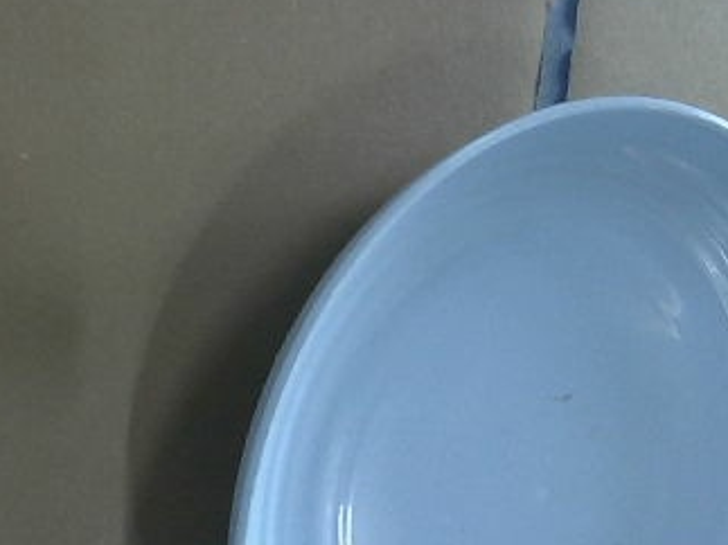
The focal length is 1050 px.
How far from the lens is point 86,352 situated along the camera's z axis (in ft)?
0.691

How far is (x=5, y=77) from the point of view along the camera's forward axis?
0.195m

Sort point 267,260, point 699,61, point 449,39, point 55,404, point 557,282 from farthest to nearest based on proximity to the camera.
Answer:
point 699,61
point 557,282
point 449,39
point 267,260
point 55,404

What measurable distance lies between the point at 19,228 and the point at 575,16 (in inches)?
5.96

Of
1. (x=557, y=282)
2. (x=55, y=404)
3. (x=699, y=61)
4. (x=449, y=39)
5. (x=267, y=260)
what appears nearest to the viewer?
(x=55, y=404)

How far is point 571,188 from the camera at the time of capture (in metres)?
0.265

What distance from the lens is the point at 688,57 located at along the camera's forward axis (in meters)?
0.295

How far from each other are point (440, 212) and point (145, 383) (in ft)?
0.247

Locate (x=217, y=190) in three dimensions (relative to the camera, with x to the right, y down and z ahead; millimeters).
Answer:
(-31, -18, 222)

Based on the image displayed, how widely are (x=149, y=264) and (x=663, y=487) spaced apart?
164mm

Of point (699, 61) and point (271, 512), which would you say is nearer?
point (271, 512)

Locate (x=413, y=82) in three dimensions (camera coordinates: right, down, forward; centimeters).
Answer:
(1.1, -4.5, 24.7)

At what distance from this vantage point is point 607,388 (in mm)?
287

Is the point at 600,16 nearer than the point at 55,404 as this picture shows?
No

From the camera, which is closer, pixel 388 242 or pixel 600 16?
pixel 388 242

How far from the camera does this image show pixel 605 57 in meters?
0.279

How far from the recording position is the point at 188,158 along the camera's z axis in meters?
0.218

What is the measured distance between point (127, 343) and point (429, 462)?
3.26 inches

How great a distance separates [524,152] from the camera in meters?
0.242

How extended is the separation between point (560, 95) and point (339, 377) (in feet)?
0.309

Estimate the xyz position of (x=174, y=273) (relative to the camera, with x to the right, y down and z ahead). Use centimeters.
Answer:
(-4.0, 0.0, 21.9)

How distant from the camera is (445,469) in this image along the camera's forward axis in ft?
0.853
